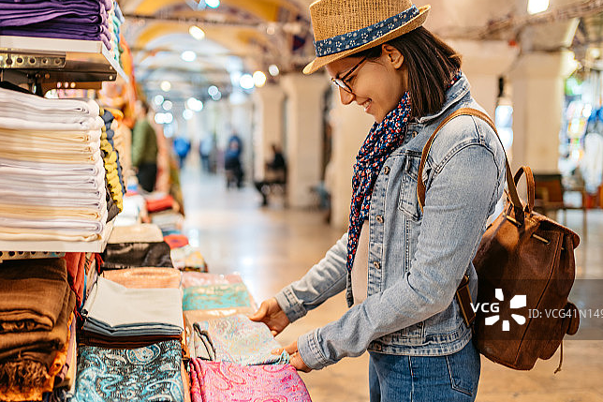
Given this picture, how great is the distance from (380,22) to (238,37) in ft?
57.2

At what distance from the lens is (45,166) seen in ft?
5.08

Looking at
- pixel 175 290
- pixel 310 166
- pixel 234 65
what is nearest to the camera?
pixel 175 290

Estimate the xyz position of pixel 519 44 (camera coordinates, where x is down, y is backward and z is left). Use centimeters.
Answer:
(-206, -857, -286)

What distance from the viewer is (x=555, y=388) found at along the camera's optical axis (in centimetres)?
421

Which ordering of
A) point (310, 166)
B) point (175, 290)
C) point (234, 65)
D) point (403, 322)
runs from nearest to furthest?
point (403, 322) → point (175, 290) → point (310, 166) → point (234, 65)

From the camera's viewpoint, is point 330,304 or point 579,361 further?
point 330,304

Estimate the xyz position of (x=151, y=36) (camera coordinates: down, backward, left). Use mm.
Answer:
(-4783, -18732, 4362)

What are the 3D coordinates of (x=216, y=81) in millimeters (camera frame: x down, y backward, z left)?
(-4940, -26669, 3493)

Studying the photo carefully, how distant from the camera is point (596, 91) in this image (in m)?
14.8

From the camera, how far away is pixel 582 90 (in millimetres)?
15550

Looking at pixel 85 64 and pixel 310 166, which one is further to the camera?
pixel 310 166

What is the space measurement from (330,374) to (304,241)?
5566 mm

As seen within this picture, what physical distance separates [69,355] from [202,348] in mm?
695

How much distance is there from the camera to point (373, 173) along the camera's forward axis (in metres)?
1.61

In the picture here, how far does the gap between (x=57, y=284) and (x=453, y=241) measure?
99 centimetres

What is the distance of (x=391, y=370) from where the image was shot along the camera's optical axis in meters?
1.60

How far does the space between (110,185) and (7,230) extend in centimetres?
43

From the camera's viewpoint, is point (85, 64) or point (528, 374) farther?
point (528, 374)

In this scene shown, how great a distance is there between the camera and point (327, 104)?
1780 cm

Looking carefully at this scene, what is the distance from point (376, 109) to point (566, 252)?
578 mm

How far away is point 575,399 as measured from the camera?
403 centimetres

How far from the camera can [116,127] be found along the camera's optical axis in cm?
247
